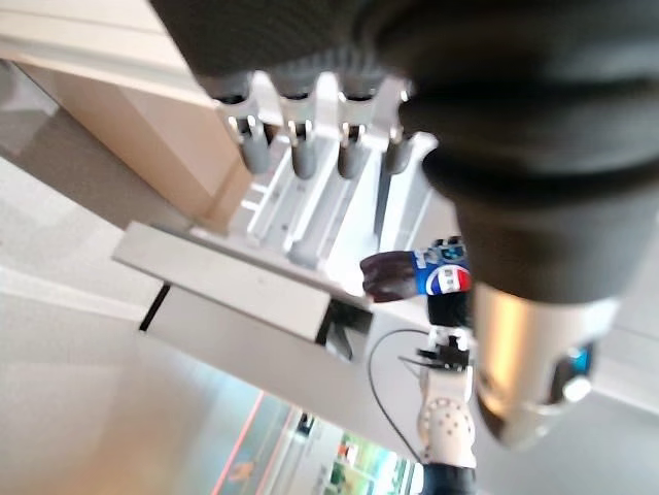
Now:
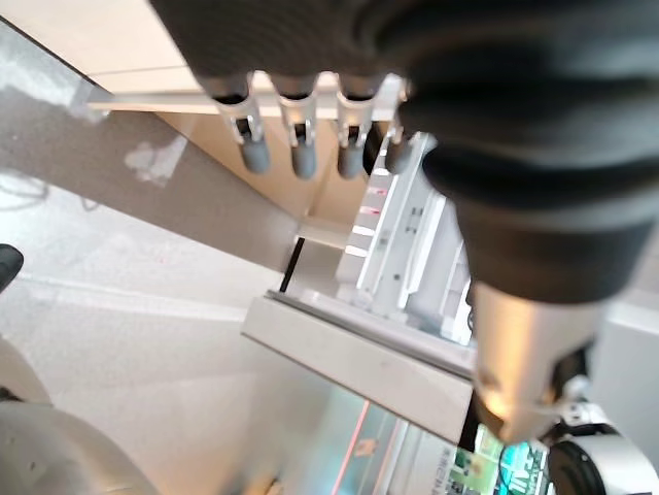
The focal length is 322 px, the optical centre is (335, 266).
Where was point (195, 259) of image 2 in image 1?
[49, 238]
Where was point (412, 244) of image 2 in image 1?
[299, 202]
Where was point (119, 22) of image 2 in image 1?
out of view
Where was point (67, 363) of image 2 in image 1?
out of view
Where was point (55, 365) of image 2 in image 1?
out of view
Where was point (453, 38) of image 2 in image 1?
on the gripper
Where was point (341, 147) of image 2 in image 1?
on the gripper
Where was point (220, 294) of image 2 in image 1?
[79, 285]
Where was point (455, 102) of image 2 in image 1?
on the gripper
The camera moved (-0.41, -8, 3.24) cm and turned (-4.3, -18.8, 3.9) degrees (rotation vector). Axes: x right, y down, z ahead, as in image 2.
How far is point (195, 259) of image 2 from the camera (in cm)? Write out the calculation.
Match in image 1: (49, 238)
Lens distortion: small
With the camera's turn undone = (49, 238) rotated by (4.3, 18.8, -3.9) degrees = (197, 234)
Disparity in y = 234 - 259 = -25 px
Pixels from centre = 234 - 266 = -32 px
Depth = (focal length * move down - pixels from centre * move ahead) / disparity = (322 * (-8) - (-32) * 3.24) / (-25) = (-2576 - (-103.68)) / (-25) = -2472.32 / (-25) = 98.9 cm
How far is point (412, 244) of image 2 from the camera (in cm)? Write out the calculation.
Match in image 1: (299, 202)
Lens distortion: small
With the camera's turn undone = (299, 202) rotated by (4.3, 18.8, -3.9) degrees = (401, 174)
Disparity in y = 174 - 244 = -70 px
Pixels from centre = 174 - 266 = -92 px
Depth = (focal length * move down - pixels from centre * move ahead) / disparity = (322 * (-8) - (-92) * 3.24) / (-70) = (-2576 - (-298.08)) / (-70) = -2277.92 / (-70) = 32.5 cm
